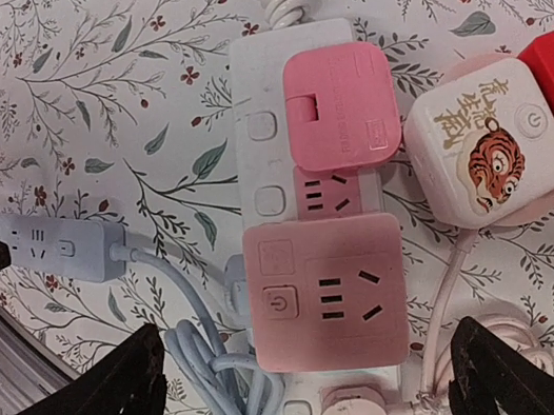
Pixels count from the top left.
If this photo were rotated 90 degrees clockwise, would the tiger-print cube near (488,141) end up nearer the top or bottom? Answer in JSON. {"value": "bottom"}
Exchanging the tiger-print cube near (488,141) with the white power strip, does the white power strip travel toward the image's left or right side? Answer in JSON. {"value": "right"}
